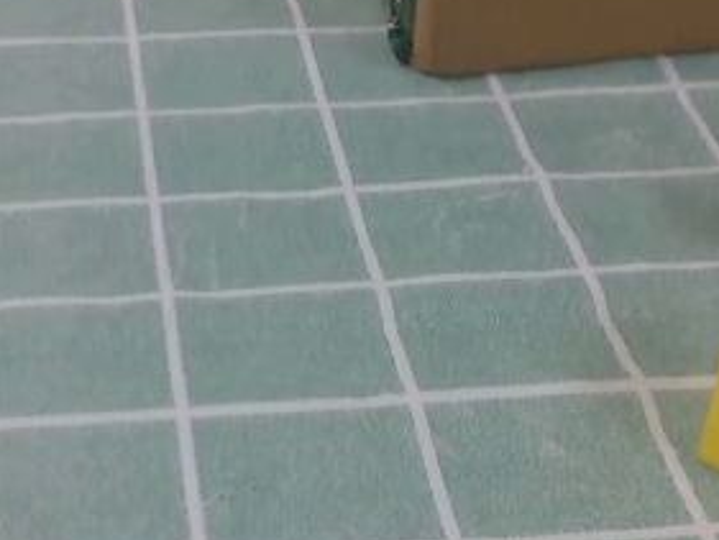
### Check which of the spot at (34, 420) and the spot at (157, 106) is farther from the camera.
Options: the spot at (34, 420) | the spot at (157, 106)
the spot at (157, 106)

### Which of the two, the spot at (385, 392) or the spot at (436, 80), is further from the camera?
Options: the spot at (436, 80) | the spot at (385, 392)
the spot at (436, 80)

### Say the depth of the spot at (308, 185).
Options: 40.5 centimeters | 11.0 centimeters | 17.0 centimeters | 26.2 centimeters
40.5 centimeters

